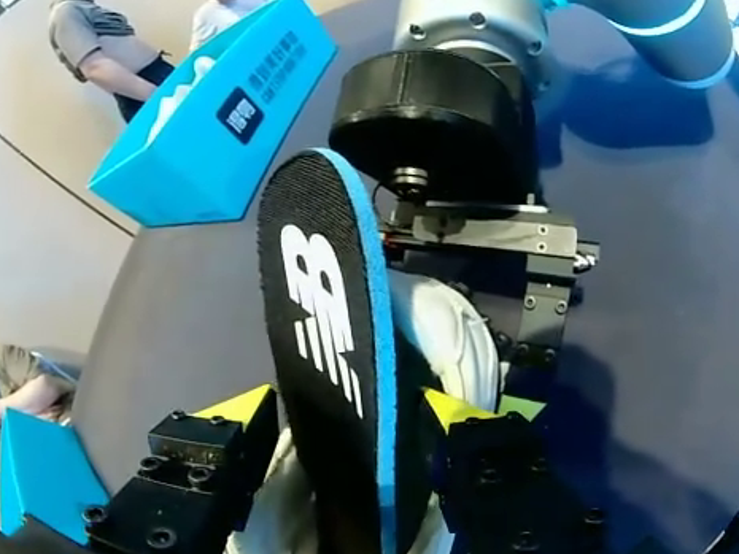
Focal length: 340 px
- Compared with the spot at pixel (321, 123), is the spot at pixel (426, 207) closer to the camera?
- Yes
- Compared with the spot at pixel (617, 148), is the spot at pixel (413, 30) closer to the camera?
- Yes
- Compared with the spot at pixel (301, 70), is the spot at pixel (161, 94) closer to the camera?
- No
